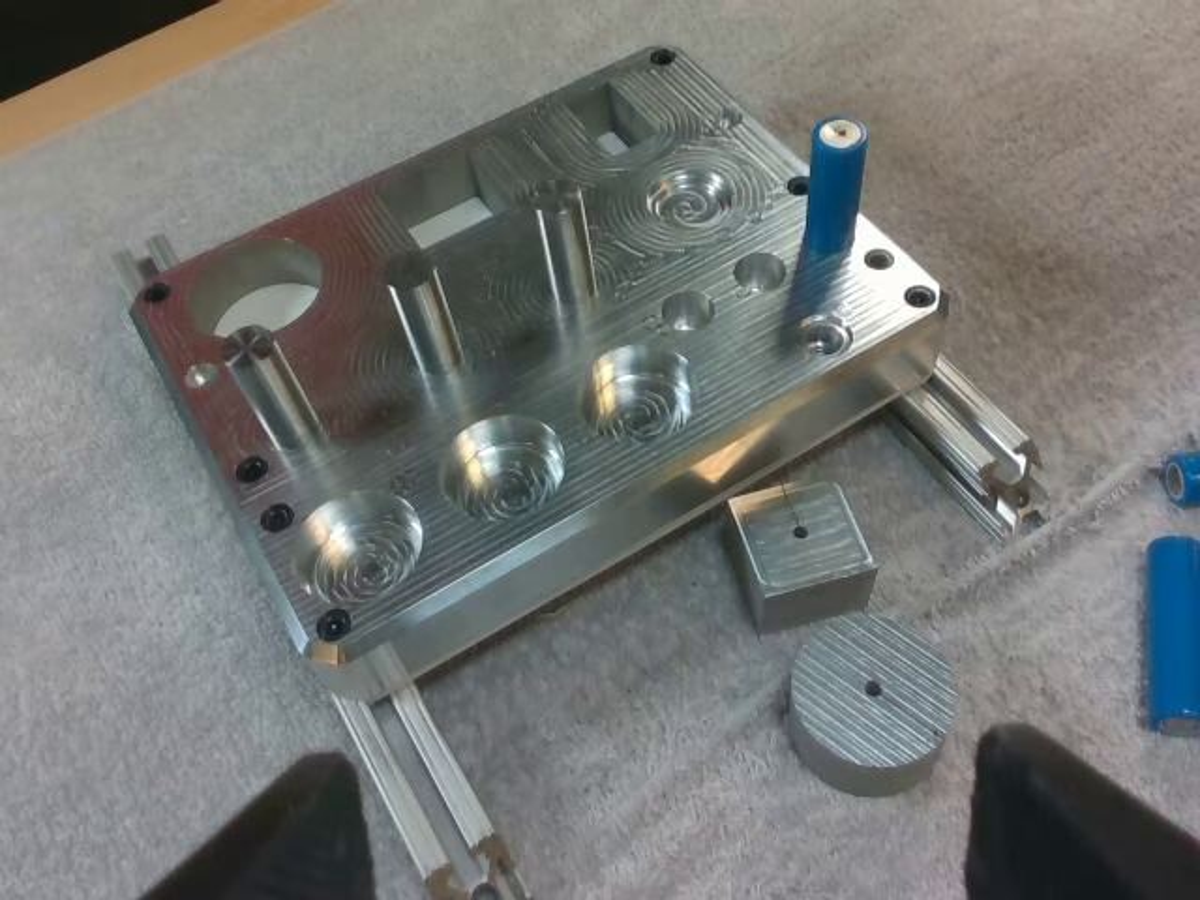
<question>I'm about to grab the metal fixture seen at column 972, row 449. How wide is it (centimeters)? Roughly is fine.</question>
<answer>Around 3 centimeters, I'd say.</answer>
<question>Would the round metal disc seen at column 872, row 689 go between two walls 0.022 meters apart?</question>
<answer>no</answer>
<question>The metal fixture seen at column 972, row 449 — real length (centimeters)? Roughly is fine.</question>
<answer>I make the metal fixture seen at column 972, row 449 about 6 centimeters.</answer>
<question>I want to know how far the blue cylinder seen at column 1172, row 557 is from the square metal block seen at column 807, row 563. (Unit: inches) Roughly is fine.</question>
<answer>roughly 5 inches</answer>
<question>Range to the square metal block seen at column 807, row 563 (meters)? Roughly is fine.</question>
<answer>0.37 meters.</answer>
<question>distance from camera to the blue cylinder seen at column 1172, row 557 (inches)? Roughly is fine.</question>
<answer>15 inches from the camera.</answer>
